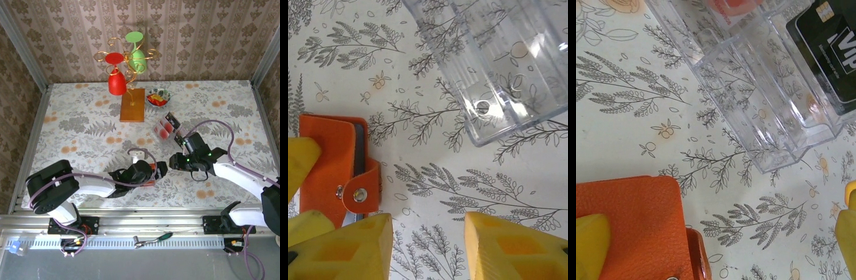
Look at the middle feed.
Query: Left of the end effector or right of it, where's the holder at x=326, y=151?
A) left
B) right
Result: A)
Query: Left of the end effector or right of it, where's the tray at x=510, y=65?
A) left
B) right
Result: B)
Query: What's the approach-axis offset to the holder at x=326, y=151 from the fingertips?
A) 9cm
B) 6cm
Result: A)
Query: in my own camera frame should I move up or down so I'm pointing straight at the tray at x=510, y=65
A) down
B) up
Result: B)
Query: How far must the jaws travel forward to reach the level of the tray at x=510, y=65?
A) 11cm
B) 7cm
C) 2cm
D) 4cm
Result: B)
